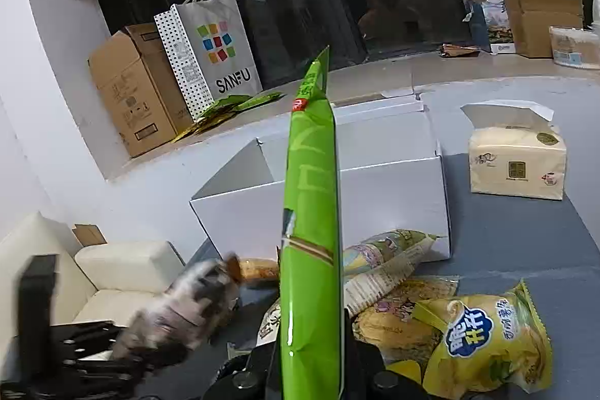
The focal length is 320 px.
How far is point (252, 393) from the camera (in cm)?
7.5
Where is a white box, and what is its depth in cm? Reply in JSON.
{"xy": [517, 156], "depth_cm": 31.6}
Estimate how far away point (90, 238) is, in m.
1.102
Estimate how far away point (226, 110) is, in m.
0.744
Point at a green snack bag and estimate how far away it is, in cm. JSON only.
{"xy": [310, 333], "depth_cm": 7.3}
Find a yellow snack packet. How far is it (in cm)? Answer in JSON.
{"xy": [494, 338], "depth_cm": 16.5}
